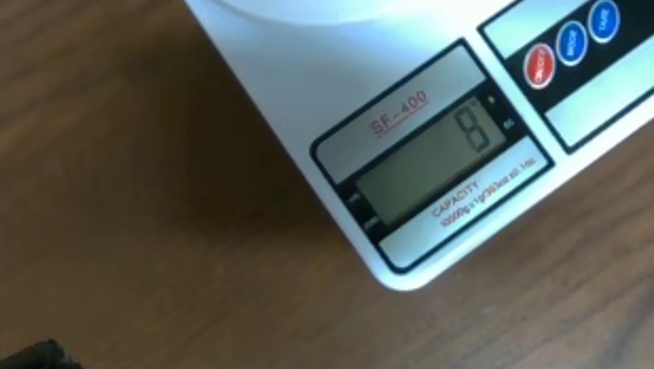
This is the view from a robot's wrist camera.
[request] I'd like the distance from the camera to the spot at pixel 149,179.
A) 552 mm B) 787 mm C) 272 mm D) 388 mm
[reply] C)
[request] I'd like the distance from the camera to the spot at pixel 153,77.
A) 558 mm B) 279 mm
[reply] B)
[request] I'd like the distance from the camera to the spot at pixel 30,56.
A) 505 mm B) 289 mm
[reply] B)
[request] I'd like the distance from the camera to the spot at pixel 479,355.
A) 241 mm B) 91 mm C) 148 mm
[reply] A)
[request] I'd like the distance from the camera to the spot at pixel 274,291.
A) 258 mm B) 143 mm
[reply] A)
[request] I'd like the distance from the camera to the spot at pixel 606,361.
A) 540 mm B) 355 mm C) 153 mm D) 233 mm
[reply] D)
